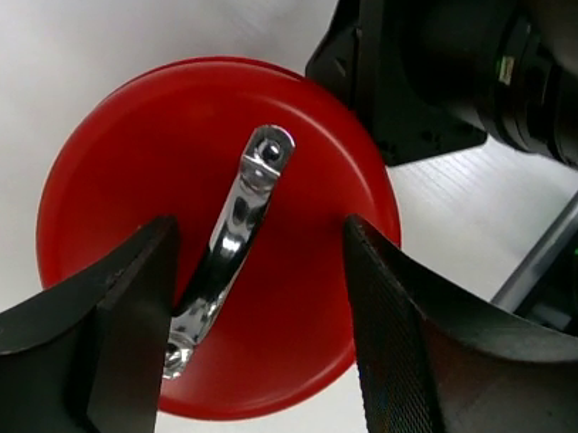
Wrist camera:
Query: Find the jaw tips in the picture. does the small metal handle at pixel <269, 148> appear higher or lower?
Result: higher
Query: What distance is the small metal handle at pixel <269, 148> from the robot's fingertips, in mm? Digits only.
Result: 22
